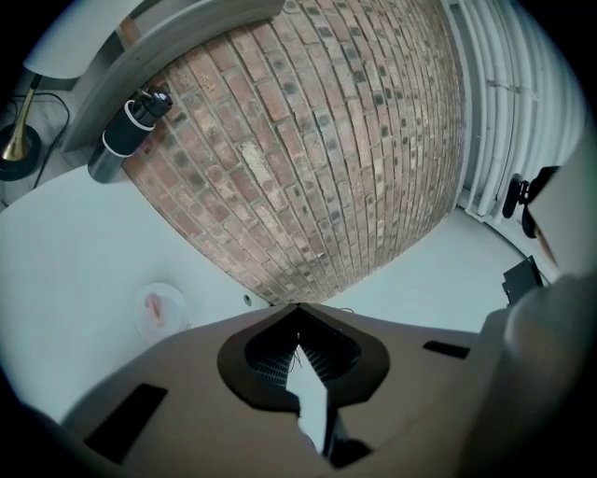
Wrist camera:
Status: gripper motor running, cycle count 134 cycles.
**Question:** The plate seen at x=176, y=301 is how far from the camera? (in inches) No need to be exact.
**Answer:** approximately 11 inches

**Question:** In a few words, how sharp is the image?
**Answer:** Somewhat soft, with little fine detail

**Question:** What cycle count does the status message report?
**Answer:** 134 cycles

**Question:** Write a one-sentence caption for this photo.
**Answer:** A wide-angle view past a gripper shows a white table with a small plate and a dark bottle beside a brick wall.

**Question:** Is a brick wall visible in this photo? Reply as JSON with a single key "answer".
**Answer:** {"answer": "yes"}

